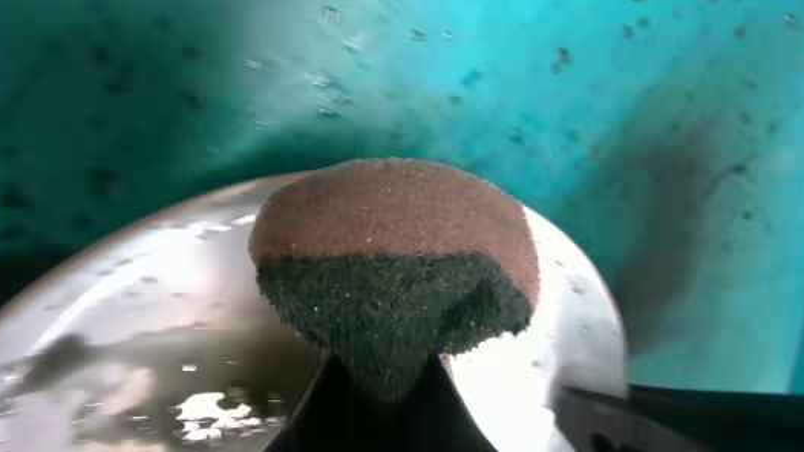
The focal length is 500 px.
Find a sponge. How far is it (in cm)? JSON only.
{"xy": [394, 245], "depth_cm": 7.4}
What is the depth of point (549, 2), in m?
0.129
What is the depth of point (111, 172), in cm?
10.7
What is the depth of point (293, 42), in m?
0.112
